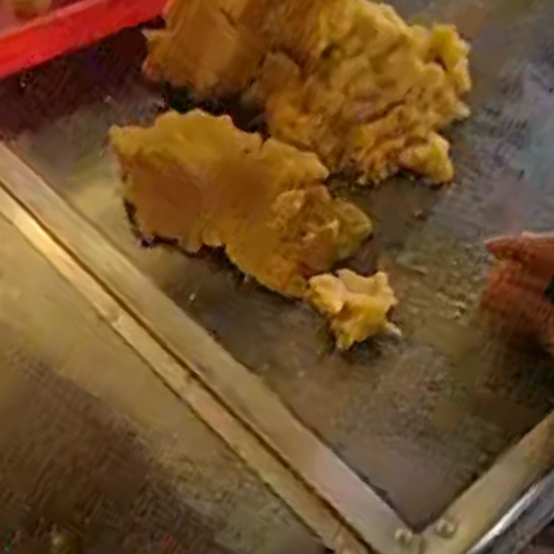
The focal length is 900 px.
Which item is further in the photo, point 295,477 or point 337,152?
point 337,152

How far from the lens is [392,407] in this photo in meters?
0.494

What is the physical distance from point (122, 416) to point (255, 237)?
13.7 cm

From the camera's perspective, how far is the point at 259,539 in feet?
1.507

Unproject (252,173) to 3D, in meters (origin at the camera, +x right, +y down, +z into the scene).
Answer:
(-0.016, -0.064, 0.562)

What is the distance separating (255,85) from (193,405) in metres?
0.238

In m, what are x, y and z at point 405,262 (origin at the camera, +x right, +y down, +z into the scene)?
(0.079, -0.009, 0.563)

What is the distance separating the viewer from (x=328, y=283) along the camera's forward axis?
0.530 metres

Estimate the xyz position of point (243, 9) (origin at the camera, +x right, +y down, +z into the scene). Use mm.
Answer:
(-23, -179, 607)

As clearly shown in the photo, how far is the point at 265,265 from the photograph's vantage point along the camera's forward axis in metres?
0.548

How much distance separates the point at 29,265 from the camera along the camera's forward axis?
0.567 meters

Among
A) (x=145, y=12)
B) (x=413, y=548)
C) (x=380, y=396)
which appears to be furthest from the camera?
(x=145, y=12)

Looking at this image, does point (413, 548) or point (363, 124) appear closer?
point (413, 548)

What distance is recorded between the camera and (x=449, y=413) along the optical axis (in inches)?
19.25

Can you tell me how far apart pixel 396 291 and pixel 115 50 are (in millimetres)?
279

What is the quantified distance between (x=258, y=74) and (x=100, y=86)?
0.411 feet

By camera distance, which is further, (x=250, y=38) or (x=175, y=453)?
(x=250, y=38)

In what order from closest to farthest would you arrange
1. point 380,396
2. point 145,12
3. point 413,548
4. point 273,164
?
point 413,548 → point 380,396 → point 273,164 → point 145,12

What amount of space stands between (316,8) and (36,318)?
0.903 feet

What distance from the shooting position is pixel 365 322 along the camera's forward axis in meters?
0.518

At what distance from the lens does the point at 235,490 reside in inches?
18.62

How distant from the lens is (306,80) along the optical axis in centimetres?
60.9

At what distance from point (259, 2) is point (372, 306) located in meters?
0.226
